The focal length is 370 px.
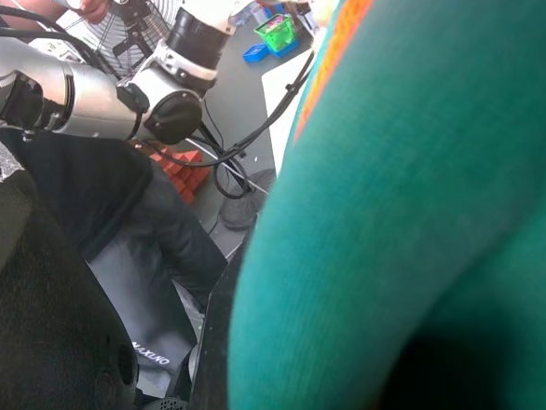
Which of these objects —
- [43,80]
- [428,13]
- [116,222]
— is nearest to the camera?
[428,13]

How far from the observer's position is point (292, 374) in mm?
54

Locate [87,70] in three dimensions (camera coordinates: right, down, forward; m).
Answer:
(-0.169, -0.123, 0.331)

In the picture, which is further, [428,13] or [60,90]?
[60,90]

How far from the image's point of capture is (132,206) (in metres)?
0.676

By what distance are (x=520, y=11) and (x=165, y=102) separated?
0.359 meters

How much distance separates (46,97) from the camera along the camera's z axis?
0.297 meters

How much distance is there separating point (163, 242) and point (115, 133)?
43.4cm

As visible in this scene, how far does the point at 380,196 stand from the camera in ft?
0.177

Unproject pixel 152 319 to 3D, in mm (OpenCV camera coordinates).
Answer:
(-232, 220, 708)

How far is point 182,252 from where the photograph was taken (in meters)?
0.801

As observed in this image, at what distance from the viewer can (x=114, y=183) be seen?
0.630m

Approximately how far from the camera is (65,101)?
1.024 ft

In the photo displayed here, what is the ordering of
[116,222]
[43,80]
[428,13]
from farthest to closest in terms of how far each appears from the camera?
[116,222] → [43,80] → [428,13]

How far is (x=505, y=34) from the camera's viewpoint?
0.045 metres

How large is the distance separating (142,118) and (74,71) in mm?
71

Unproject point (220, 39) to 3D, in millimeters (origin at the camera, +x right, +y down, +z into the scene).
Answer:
(-52, -163, 357)

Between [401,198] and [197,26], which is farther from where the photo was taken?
[197,26]

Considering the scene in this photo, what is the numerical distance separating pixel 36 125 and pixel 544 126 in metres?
0.349

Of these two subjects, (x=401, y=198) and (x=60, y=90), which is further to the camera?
(x=60, y=90)

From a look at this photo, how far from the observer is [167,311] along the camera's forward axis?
2.419 ft

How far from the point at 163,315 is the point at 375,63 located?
756mm
